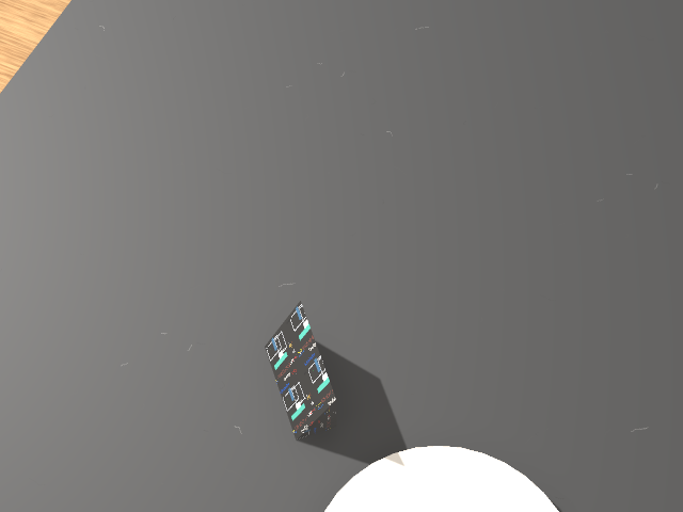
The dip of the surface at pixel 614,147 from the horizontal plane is 0 deg.
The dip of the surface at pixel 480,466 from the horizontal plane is 11 deg.
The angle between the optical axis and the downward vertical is 27 deg.
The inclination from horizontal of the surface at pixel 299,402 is 63 deg.
